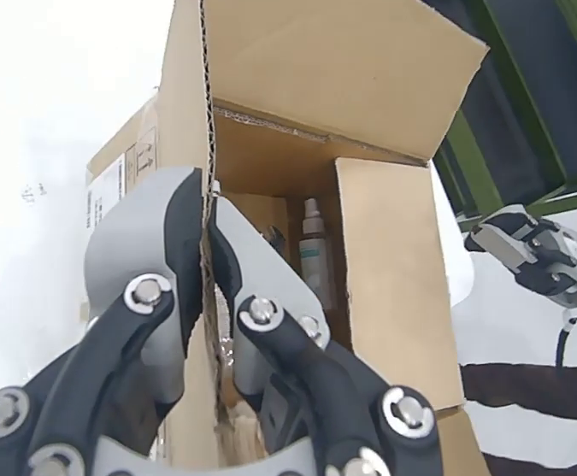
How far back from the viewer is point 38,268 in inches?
14.38

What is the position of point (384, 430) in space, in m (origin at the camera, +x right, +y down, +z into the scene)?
(0.018, 0.036, 0.082)

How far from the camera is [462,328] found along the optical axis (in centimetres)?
161.4

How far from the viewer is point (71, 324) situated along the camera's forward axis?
37.5 centimetres

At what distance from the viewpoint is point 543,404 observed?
48.59 inches

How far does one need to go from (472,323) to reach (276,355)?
171.5 cm

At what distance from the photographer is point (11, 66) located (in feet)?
1.231

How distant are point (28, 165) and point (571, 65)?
145.3cm

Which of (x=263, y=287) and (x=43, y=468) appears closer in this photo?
(x=43, y=468)

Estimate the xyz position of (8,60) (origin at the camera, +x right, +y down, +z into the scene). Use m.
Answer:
(-0.297, -0.190, 0.375)

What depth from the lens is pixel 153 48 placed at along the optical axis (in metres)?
0.470

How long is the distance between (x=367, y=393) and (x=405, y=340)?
282 millimetres

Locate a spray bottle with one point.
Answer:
(313, 251)

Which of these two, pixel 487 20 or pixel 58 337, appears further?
pixel 487 20

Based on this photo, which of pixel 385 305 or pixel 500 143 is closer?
pixel 385 305

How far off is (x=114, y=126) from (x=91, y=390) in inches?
16.56

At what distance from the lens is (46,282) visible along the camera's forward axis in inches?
14.48

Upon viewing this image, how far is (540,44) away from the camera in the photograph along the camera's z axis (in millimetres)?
1291
